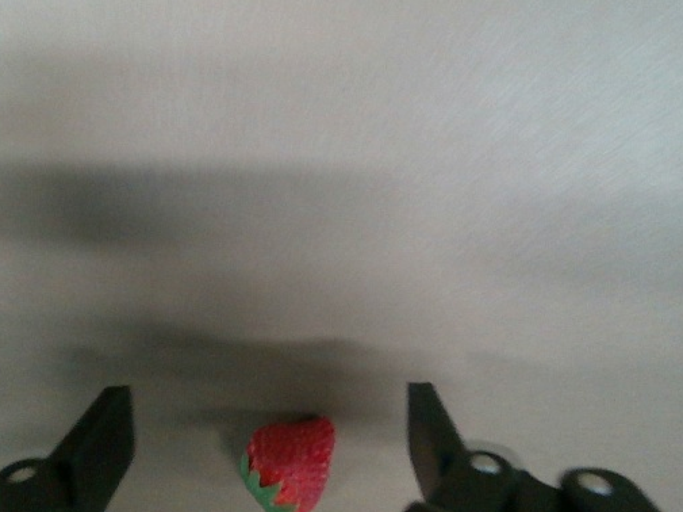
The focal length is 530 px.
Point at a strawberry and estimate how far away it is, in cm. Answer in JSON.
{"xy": [288, 457], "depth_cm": 17.6}
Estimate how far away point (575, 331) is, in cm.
18.2
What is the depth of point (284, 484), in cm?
17.3
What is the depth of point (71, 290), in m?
0.20
